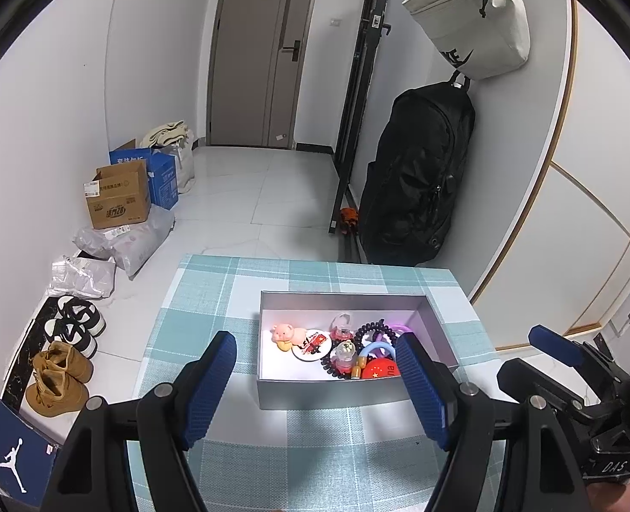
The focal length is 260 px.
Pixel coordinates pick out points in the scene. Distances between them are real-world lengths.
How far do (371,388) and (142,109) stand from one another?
1680 millimetres

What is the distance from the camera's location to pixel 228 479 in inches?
5.77

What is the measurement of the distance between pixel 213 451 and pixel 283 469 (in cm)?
6.1

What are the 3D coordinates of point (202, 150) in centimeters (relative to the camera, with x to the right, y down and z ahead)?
(-102.1, -97.6, 211.0)

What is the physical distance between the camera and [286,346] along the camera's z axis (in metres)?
0.261

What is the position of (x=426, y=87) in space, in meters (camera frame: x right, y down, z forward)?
(0.246, -0.378, 0.458)

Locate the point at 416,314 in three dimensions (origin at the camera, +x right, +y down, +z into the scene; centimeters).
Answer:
(11.9, 6.7, 28.6)

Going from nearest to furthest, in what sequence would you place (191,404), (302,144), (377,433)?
(191,404) < (377,433) < (302,144)

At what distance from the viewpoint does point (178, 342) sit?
0.802ft

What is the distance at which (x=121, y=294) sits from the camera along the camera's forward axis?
76.1cm

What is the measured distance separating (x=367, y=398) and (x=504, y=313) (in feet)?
1.778

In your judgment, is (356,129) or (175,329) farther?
(356,129)

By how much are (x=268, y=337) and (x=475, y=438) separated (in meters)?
0.248

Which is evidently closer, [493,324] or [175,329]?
[175,329]

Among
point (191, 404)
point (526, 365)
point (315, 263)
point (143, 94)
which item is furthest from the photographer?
point (143, 94)

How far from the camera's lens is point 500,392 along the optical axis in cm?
23.4

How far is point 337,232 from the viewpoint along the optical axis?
4.163 feet

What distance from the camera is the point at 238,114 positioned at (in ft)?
6.902

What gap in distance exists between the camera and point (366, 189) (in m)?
0.689

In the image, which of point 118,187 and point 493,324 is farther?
point 118,187

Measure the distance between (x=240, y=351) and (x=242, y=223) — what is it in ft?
3.416

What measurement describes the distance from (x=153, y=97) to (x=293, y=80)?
4.075 ft

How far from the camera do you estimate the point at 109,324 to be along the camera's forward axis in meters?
0.652
